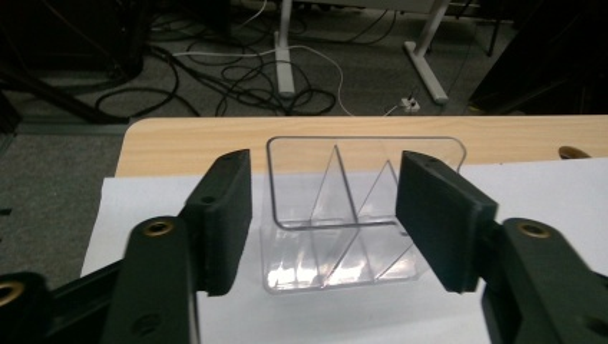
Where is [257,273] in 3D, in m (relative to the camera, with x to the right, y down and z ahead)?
(-0.035, 0.076, 0.233)

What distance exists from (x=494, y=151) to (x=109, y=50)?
1.227 m

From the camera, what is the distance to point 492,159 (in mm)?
377

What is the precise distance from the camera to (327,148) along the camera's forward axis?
189mm

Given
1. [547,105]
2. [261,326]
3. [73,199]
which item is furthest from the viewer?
[547,105]

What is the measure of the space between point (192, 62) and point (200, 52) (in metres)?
0.081

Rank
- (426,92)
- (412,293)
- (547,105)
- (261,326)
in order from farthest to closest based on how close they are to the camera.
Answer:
(426,92) → (547,105) → (412,293) → (261,326)

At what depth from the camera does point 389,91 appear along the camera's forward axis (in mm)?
1463

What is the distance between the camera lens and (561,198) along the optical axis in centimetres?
32.6

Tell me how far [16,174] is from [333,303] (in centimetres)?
113.0

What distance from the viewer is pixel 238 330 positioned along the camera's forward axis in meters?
0.208

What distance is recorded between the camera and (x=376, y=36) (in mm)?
1761

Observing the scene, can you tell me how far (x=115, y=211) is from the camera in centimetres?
24.4

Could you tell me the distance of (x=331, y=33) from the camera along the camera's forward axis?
1693 millimetres

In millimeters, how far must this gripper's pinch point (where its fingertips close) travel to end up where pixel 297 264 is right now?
95

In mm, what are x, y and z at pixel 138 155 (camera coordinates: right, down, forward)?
(-163, -17, 304)

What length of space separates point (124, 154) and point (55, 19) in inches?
41.37

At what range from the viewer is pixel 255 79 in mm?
1359

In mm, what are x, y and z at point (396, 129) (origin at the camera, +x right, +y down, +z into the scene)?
(112, -52, 380)

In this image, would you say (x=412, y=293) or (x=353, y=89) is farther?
(x=353, y=89)

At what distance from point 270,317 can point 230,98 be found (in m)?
1.159

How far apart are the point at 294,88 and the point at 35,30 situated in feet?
3.048

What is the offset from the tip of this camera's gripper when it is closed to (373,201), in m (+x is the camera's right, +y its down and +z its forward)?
(0.044, 0.021, 0.129)

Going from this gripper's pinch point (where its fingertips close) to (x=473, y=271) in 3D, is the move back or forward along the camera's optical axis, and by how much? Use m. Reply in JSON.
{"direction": "back", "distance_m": 0.033}

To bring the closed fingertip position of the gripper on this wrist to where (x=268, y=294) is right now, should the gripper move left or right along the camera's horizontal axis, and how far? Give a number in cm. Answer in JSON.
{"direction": "left", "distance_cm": 3.5}

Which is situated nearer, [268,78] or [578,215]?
[578,215]

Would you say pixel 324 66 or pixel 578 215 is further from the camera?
pixel 324 66
